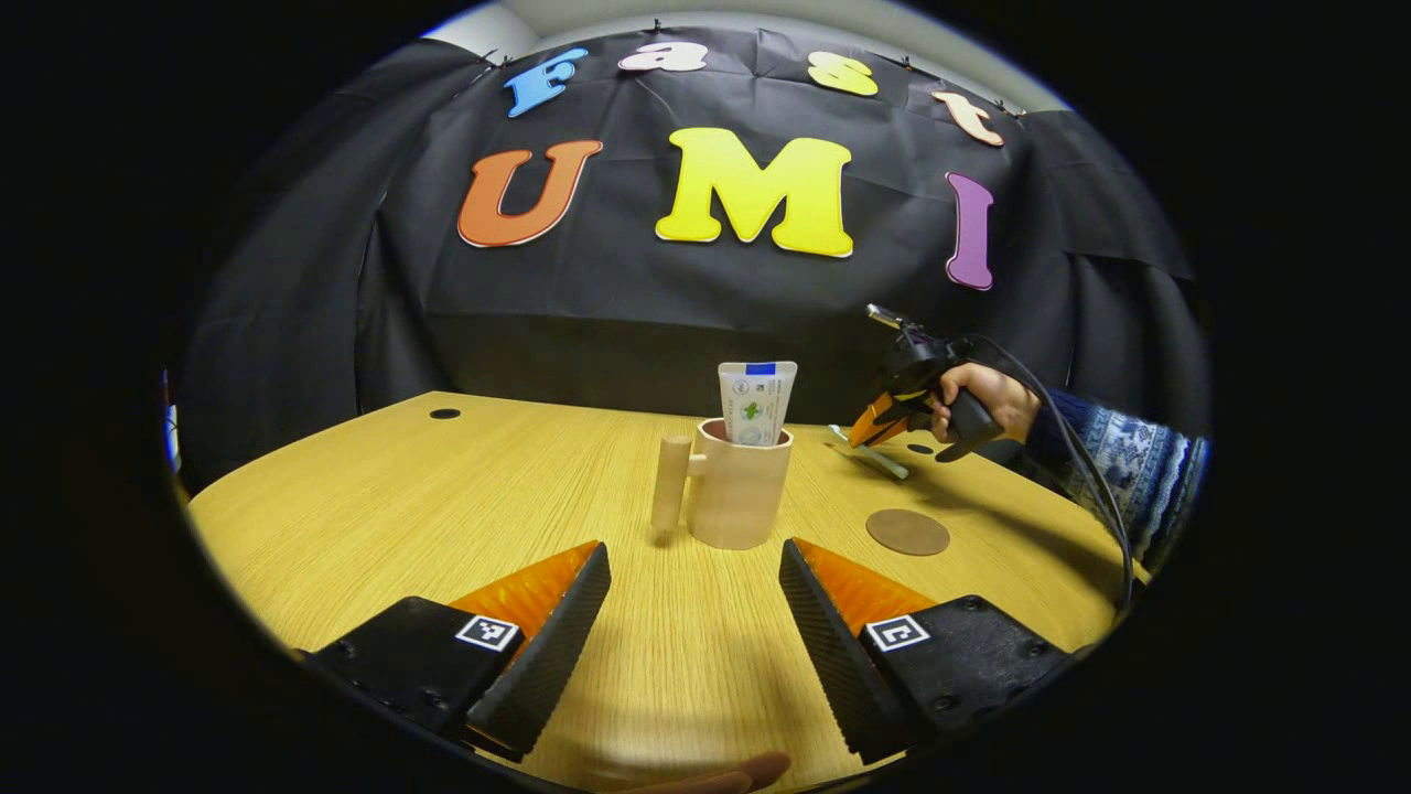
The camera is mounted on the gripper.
(1) Suppose a lens blur is added that grows stronger with distance from the camera. Which of the pale wooden cup near column 739, row 490 or the toothbrush near column 880, row 459 would be more blurred?
Solution: The toothbrush
(2) Suppose the pale wooden cup near column 739, row 490 and the toothbrush near column 880, row 459 were shifted, keeping their distances from the camera, so it looked straight through both. Which would be in front, the pale wooden cup near column 739, row 490 or the toothbrush near column 880, row 459?
Solution: The pale wooden cup
